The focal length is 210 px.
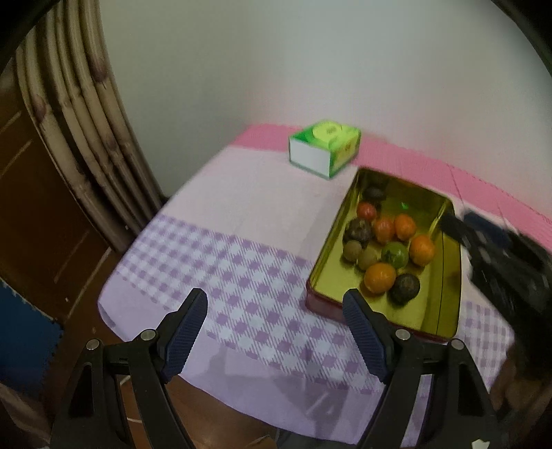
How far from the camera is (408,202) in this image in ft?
1.007

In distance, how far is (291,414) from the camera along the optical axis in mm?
154

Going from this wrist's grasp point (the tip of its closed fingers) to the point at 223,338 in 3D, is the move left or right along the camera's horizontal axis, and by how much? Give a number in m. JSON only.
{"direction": "left", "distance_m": 0.056}

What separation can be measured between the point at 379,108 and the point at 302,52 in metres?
0.227

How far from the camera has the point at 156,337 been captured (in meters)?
0.068

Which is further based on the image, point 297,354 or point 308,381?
point 297,354

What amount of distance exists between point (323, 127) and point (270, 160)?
5.10 inches

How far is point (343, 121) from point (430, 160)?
0.807ft

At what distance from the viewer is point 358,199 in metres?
0.325

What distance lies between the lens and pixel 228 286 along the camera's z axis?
0.824 feet

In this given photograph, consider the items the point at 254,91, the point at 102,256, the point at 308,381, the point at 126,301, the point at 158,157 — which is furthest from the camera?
the point at 102,256

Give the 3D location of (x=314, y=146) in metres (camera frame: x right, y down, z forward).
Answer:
(0.069, -0.155, 0.344)

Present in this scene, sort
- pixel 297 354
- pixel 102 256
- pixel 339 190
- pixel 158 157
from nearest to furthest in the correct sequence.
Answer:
pixel 297 354
pixel 339 190
pixel 158 157
pixel 102 256

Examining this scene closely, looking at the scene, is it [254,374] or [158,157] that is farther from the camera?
[158,157]

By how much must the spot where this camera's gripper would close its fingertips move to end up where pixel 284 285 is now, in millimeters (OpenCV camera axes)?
(12, 24, 117)

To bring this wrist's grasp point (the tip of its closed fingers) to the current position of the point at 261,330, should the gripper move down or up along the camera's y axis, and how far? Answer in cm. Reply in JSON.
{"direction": "down", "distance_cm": 6.8}

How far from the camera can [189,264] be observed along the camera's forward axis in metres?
0.277

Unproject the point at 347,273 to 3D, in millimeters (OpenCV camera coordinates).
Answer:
(90, 47, 249)

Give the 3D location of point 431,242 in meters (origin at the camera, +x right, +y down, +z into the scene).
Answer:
(0.209, 0.009, 0.228)

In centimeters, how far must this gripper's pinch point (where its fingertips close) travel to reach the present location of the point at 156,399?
9.7

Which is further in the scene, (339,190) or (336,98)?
(336,98)

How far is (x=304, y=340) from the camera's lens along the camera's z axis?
0.670 ft

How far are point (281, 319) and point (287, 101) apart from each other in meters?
0.513

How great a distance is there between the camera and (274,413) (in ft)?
0.512

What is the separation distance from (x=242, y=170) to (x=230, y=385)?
1.207ft

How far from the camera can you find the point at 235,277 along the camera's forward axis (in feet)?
0.848

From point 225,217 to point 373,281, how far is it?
0.759ft
